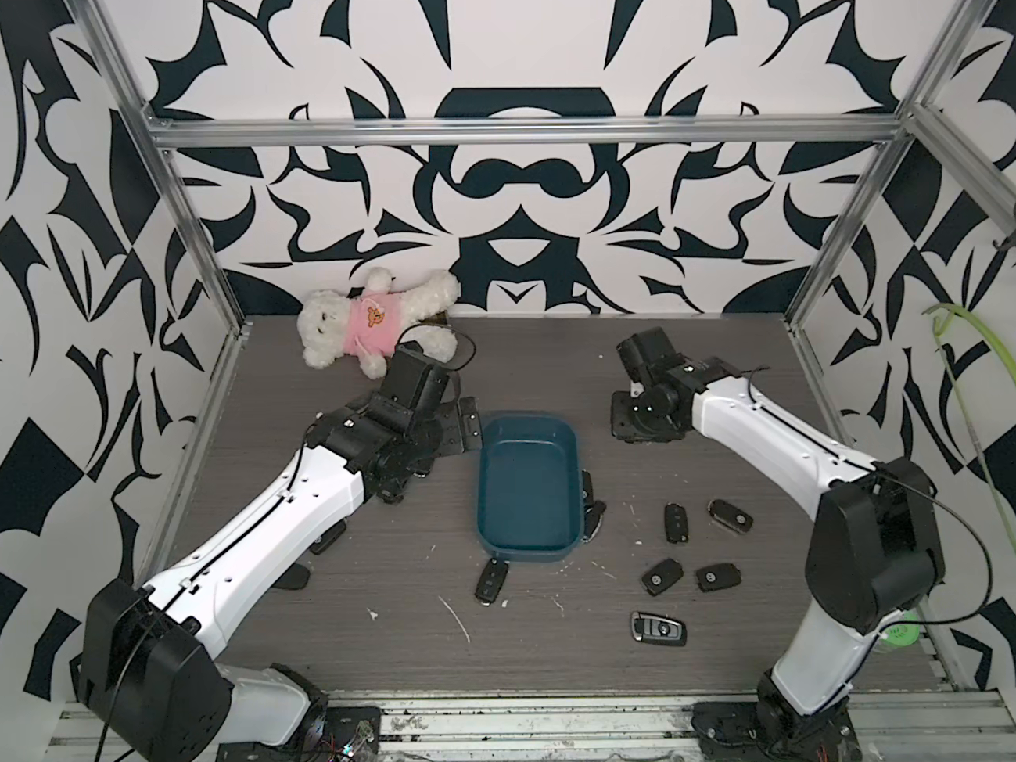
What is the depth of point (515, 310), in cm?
125.0
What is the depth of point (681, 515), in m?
0.94
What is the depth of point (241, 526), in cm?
47.2
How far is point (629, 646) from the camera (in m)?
0.83
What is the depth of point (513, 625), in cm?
85.5
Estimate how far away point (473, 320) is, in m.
1.26
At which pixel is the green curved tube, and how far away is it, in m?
(961, 309), 0.840 m
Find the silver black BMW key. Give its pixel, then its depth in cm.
(646, 627), 83.0 cm
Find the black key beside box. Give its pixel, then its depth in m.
(594, 508), 0.950 m
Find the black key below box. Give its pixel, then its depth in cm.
(494, 573), 87.9 cm
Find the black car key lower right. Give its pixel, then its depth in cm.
(708, 577), 87.4 cm
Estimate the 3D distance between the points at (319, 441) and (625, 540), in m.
0.56
